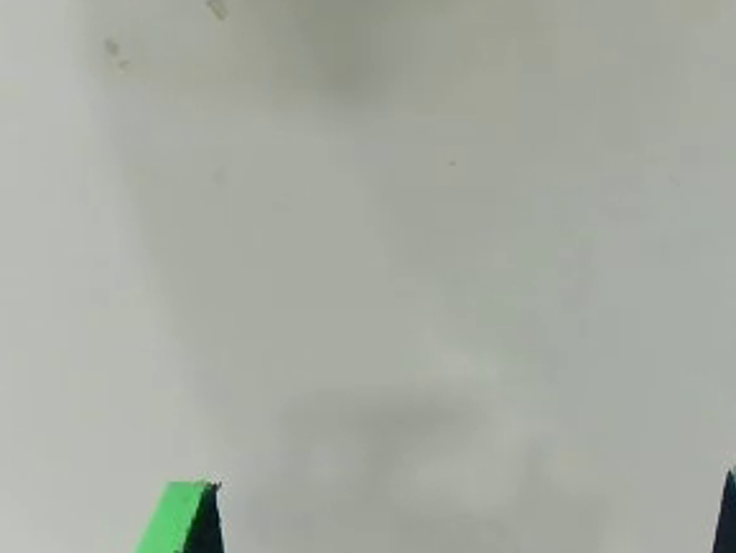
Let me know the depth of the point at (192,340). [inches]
16.5 inches
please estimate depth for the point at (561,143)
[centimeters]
39.3 centimeters
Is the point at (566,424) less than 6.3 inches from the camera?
No
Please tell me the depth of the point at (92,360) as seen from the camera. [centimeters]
43.0 centimeters
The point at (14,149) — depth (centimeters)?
44.7 centimeters
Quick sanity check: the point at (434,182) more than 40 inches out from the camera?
No
